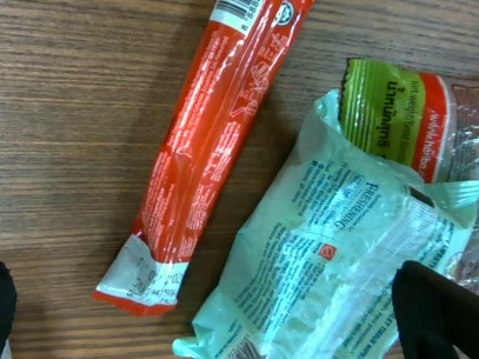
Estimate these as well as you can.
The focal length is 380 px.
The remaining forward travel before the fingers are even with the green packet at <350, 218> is 3 cm.
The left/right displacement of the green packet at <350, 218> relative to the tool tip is 5 cm right.
